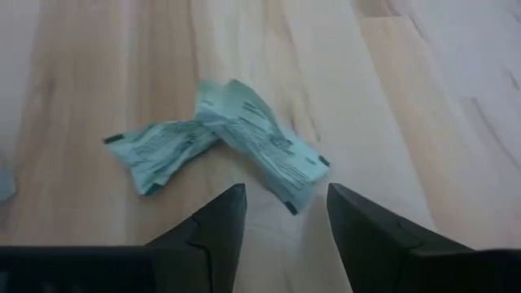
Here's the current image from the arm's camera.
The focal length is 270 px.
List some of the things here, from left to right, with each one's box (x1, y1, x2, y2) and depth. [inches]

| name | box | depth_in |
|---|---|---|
| light green paper packet | [104, 120, 218, 196] | 4.2 |
| light green paper packet | [195, 80, 329, 214] | 4.1 |

